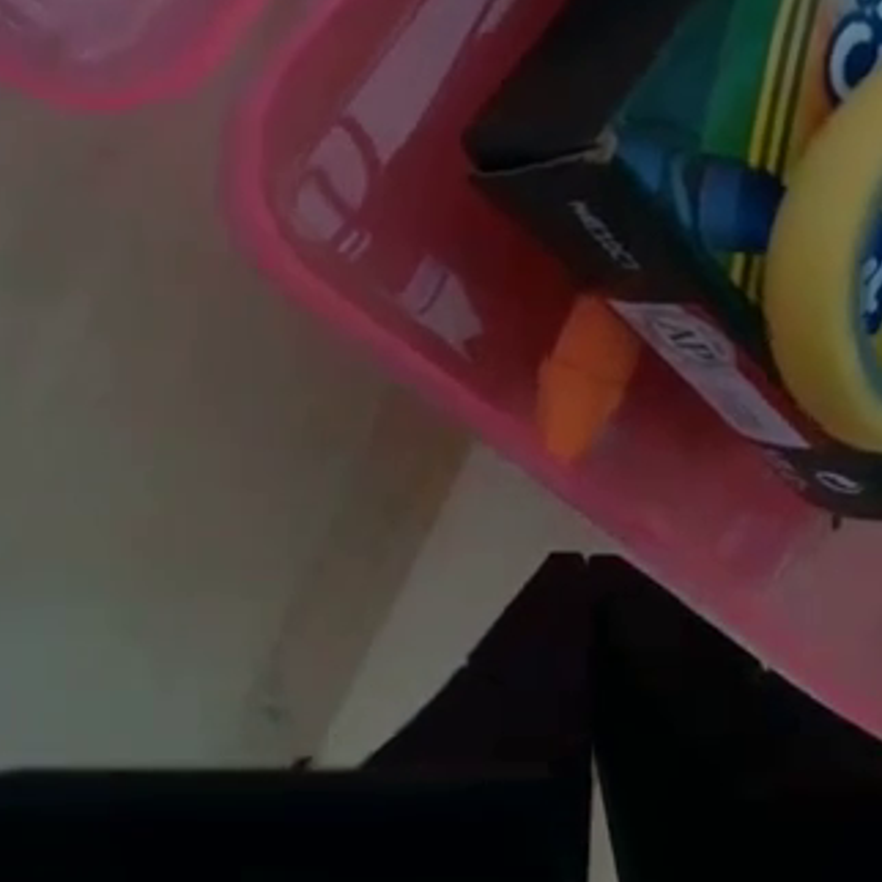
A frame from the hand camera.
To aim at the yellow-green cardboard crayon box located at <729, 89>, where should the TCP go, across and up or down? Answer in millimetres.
right: 12 millimetres / up: 59 millimetres
